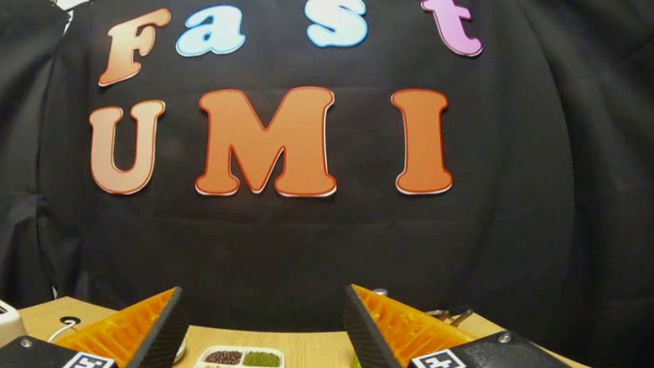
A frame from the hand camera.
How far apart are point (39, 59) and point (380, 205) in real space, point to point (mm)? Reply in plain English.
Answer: The estimated distance from point (380, 205) to point (39, 59) is 1570 mm.
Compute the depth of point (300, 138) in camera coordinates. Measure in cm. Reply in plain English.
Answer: The z-distance from the camera to point (300, 138) is 78.8 cm.
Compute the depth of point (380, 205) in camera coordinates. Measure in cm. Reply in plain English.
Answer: Point (380, 205) sits 77.3 cm from the camera.
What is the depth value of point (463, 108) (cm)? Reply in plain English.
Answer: Measured from the camera, point (463, 108) is 79.1 cm away.
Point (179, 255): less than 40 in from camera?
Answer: yes
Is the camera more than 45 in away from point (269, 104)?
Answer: no
